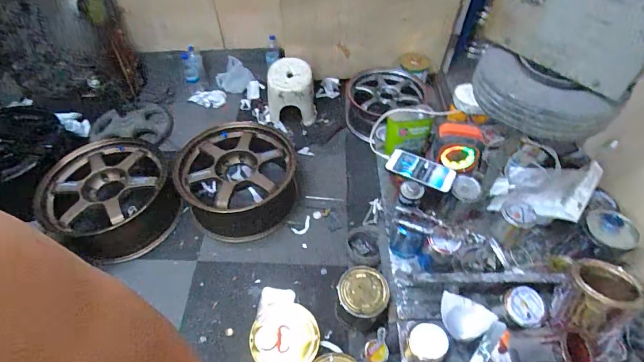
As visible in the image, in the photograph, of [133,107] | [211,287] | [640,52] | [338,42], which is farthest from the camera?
[338,42]

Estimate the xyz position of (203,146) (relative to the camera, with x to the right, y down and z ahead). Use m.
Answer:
(-0.506, -0.149, 1.549)

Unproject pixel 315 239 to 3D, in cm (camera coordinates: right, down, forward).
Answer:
(-2.5, 24.6, 150.8)

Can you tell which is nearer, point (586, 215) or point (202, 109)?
point (586, 215)

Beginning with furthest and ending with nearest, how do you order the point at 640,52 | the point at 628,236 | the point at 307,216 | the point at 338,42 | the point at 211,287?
the point at 338,42
the point at 307,216
the point at 211,287
the point at 628,236
the point at 640,52

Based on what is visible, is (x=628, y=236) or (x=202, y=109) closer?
(x=628, y=236)

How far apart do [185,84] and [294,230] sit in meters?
1.02

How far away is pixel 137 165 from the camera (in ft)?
4.98

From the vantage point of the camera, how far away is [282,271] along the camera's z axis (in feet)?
4.65

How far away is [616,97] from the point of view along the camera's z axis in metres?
0.55

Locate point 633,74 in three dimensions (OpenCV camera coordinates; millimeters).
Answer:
(452, -154, 526)

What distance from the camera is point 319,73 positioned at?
2393 mm

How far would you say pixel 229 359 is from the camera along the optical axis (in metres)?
1.23

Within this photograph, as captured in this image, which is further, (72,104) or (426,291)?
(72,104)

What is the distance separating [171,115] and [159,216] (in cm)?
71.6

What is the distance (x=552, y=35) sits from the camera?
1.960ft

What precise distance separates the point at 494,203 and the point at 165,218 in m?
1.21

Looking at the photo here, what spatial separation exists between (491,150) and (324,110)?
1242 millimetres

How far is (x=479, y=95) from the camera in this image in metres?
0.65

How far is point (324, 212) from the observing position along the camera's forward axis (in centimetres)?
158.1

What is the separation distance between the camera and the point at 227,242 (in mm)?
1491

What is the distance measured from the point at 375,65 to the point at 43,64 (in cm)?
175.2

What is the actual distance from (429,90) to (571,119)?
196.5cm
